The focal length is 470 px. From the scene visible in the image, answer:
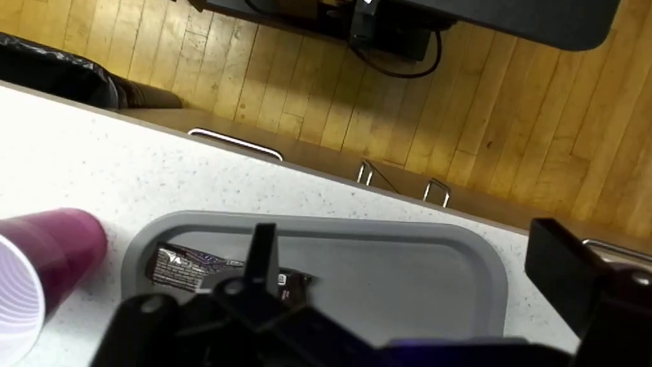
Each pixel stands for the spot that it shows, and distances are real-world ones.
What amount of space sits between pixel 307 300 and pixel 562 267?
26.6cm

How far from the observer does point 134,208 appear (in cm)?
36.4

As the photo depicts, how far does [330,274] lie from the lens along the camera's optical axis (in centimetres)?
37.9

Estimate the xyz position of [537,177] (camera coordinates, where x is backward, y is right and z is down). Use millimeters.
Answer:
(-1249, 557, -15)

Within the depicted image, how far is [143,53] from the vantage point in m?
1.179

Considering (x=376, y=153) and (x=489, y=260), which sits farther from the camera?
(x=376, y=153)

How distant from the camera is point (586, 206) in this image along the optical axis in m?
1.264

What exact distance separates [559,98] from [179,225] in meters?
1.140

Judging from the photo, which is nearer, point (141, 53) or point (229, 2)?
point (229, 2)

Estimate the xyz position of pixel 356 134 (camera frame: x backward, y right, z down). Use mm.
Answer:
(-1225, 79, -127)

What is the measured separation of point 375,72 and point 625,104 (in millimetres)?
648

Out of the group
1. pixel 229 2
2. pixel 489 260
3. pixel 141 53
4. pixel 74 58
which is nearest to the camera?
pixel 489 260

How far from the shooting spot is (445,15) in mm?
413

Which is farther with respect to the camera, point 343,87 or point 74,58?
point 343,87

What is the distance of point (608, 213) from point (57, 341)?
132.2cm

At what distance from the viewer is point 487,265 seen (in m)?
0.373

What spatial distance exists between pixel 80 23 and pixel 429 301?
3.796ft

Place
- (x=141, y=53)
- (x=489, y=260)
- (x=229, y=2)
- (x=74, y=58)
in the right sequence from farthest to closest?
(x=141, y=53) > (x=229, y=2) > (x=74, y=58) > (x=489, y=260)

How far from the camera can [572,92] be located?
47.84 inches

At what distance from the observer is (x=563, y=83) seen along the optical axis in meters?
1.211

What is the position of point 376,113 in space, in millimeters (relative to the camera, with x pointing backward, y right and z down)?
(-1216, 129, -180)

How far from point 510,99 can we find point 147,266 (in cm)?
108.1

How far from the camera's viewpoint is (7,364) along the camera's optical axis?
263mm
